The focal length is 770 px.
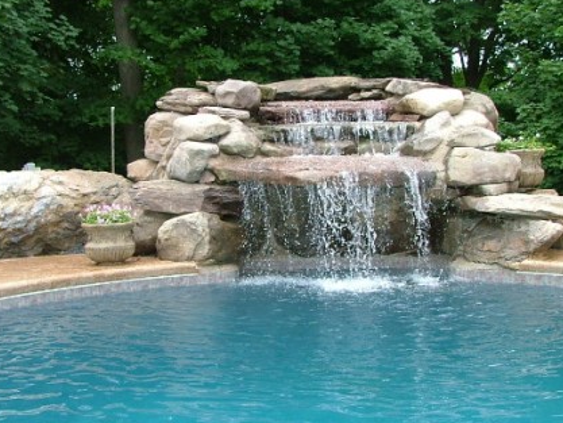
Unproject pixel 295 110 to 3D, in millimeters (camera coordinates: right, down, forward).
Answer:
(174, -1296, 9852)

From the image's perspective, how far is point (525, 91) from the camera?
13.7 m

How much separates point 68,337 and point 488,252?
4451mm

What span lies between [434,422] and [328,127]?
591cm

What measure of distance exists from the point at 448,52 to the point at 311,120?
6340 millimetres

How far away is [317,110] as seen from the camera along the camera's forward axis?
9.81m

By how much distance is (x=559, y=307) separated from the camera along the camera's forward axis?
644cm

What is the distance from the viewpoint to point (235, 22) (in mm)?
13703

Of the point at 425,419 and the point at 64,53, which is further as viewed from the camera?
the point at 64,53

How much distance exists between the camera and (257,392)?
14.6ft

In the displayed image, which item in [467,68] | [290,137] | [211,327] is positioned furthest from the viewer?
[467,68]

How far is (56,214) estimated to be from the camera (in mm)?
8887

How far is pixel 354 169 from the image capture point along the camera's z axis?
7.86m

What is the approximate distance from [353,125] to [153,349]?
4852 millimetres

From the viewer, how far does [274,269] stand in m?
8.51

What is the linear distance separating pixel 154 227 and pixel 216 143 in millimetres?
1186

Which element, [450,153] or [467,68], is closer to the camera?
[450,153]

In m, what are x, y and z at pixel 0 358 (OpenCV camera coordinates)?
(-1.86, 0.98, 5.24)

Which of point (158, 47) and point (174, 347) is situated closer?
point (174, 347)

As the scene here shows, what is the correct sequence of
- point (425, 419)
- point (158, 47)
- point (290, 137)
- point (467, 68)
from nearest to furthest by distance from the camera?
point (425, 419)
point (290, 137)
point (158, 47)
point (467, 68)

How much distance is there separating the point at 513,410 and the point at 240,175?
4690 millimetres

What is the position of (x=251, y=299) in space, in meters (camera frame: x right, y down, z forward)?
(-0.27, 0.80, 7.05)

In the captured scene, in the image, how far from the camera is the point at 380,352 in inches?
205
